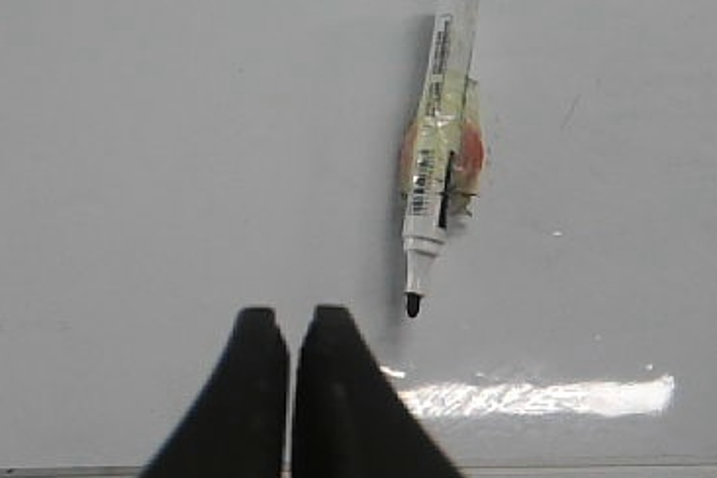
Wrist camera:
Please say if the marker at (437,130) is on the left or right of the tool.
Right
How far past the fingertips, in the pointing direction, is the marker at (437,130)?
8.5 in
